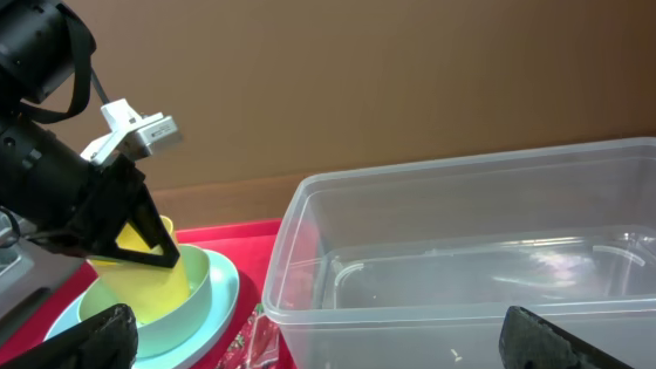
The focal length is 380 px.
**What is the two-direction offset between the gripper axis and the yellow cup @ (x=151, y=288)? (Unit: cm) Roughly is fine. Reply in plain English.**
Aligning the claw with the yellow cup @ (x=151, y=288) in the gripper frame takes 14 cm left and 15 cm down.

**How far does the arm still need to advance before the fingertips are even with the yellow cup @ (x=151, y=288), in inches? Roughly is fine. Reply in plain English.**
Counting only the direction the gripper points, the yellow cup @ (x=151, y=288) is ahead of the jaw tips by 7 in.

